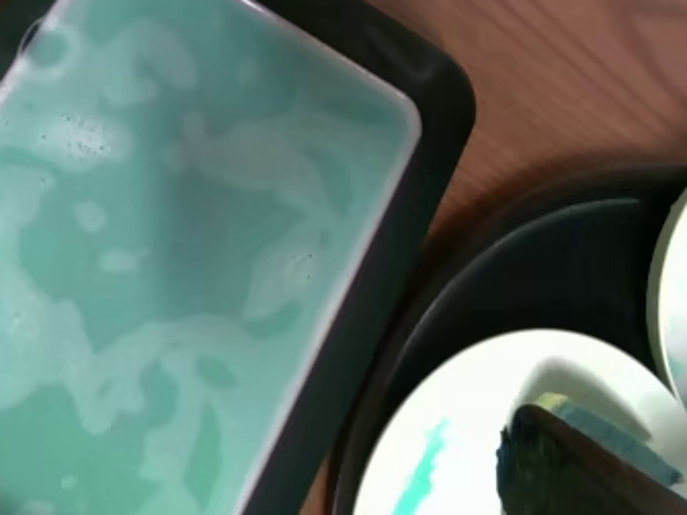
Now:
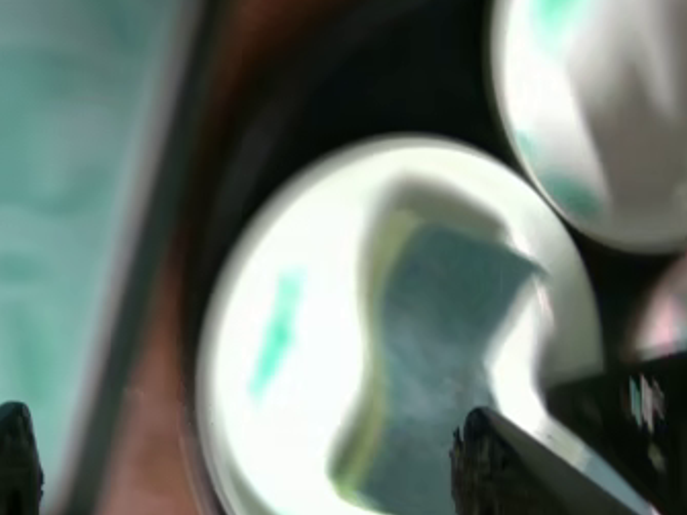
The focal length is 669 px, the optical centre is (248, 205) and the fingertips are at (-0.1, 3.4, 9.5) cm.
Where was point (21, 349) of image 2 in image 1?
[200, 442]
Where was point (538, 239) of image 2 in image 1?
[675, 454]
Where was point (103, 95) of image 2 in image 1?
[316, 244]
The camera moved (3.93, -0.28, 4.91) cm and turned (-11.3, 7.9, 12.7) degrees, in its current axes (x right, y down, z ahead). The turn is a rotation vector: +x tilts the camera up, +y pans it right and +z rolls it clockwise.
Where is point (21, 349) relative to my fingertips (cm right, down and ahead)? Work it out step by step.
In image 1: (200, 442)
Lens distortion: small
With the camera's turn undone = (200, 442) rotated by (11.3, -7.9, -12.7) degrees = (149, 319)
Disparity in x = 149 - 21 = 128 px
Pixels from centre = 149 - 248 = -99 px
Depth = (focal length × move right - pixels from centre × move ahead) / disparity = (669 × 3.93 - (-99) × 4.91) / 128 = (2629.17 - (-486.09)) / 128 = 3115.26 / 128 = 24.3 cm
Right of the camera = (x - centre x) × depth / focal length = (21 - 248) × 24.3 / 669 = -8.2 cm
Down from the camera = (y - centre y) × depth / focal length = (349 - 205) × 24.3 / 669 = 5.2 cm
From the fingertips = (right, down, depth) - fingertips = (-8.2, 5.2, 24.3) - (-0.1, 3.4, 9.5) = (-8.1, 1.8, 14.8) cm
Between the fingers? no
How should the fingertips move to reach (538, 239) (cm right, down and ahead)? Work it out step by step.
In image 1: (675, 454)
Lens distortion: small, but the shift is too small to rely on once the turn is undone
Depth by eye ≈ 29.5 cm
Right of the camera = (x - centre x) × depth / focal length = (538 - 248) × 29.5 / 669 = 12.8 cm
Down from the camera = (y - centre y) × depth / focal length = (239 - 205) × 29.5 / 669 = 1.5 cm
From the fingertips = (right, down, depth) - fingertips = (12.8, 1.5, 29.5) - (-0.1, 3.4, 9.5) = (12.9, -1.9, 20.0) cm
Between the fingers? no
